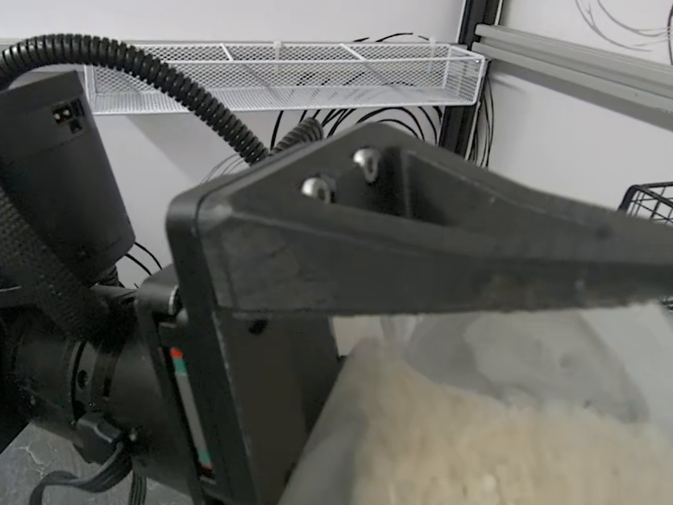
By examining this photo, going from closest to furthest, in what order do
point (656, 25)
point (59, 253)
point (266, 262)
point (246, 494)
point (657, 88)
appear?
point (266, 262) → point (246, 494) → point (59, 253) → point (657, 88) → point (656, 25)

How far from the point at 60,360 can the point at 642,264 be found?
151 millimetres

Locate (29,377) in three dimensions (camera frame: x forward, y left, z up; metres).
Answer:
(0.165, 0.102, -0.039)

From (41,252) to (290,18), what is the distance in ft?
1.884

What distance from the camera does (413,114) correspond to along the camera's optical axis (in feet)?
2.523

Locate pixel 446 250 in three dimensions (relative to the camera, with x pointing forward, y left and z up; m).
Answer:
(0.093, -0.017, 0.000)

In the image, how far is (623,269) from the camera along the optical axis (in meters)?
0.091

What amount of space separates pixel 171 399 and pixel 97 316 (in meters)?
0.048

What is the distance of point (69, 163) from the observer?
155 mm

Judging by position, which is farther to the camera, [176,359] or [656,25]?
[656,25]

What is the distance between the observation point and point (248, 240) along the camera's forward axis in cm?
9.5

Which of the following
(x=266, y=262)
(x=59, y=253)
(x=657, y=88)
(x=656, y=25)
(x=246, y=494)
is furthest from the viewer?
(x=656, y=25)

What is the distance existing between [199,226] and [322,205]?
0.023 metres

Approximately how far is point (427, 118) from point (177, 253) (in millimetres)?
718

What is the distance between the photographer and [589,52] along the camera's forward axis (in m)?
0.576

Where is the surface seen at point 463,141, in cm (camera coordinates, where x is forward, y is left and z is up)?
(78.7, -16.5, 14.2)

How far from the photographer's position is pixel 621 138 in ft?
1.932

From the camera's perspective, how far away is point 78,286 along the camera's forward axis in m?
0.152

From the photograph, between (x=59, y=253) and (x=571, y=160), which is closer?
(x=59, y=253)

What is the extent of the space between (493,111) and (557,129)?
11.4cm

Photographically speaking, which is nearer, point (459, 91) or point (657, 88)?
point (657, 88)

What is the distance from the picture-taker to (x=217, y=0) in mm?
616

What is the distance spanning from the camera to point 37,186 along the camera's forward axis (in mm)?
148
